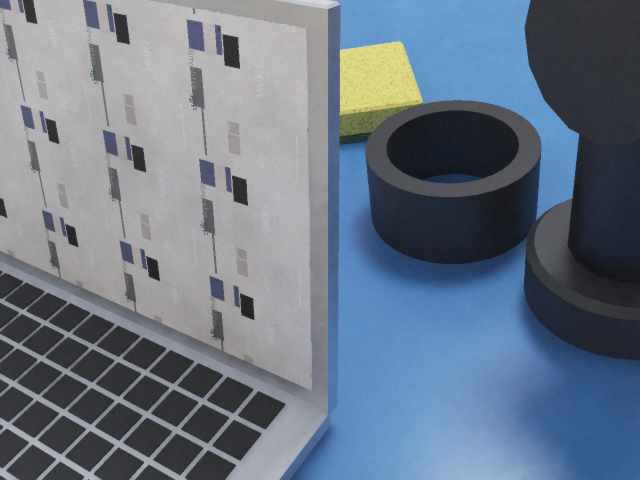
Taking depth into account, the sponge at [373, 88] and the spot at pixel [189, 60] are 10.3 inches apart.
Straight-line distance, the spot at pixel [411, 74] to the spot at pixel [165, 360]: 11.3 inches.
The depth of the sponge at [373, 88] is 22.2 inches.
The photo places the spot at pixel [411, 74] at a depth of 22.6 inches.
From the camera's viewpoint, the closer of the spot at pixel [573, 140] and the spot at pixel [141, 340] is the spot at pixel [141, 340].
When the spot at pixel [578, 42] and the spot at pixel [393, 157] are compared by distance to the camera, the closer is the spot at pixel [578, 42].
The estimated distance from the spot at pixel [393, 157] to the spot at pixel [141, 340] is 7.4 inches.
